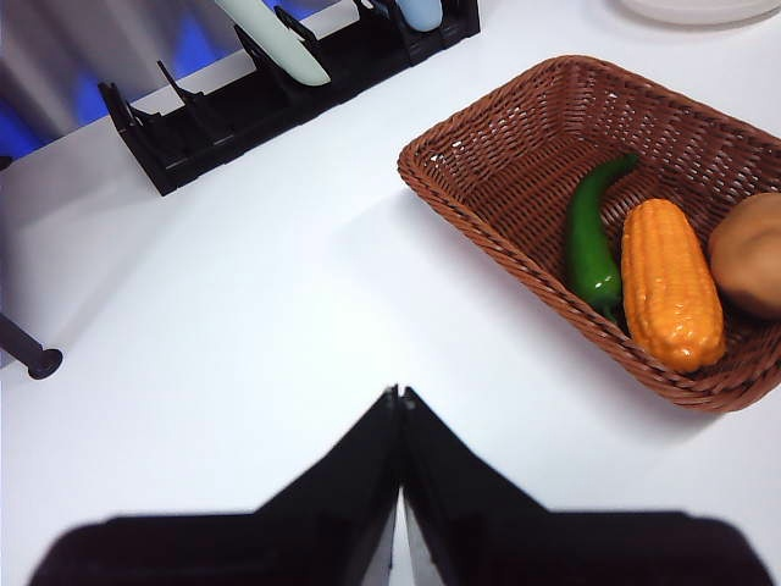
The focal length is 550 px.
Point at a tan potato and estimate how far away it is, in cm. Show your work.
Location: (747, 255)
Edge pixels: (743, 200), (743, 308)
Apparent size = 308 − 200 = 108 px
Physical size ≈ 6.5 cm
Distance from the camera = focal length × physical size / apparent size = 550 × 6.5 / 108 = 33.1 cm
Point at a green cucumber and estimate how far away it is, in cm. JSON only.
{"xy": [592, 233], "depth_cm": 37.5}
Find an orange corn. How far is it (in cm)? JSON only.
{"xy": [668, 285], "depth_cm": 31.2}
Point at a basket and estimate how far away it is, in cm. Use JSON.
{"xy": [488, 197], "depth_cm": 46.0}
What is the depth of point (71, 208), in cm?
60.4
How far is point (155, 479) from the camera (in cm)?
38.1
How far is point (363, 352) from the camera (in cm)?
41.0
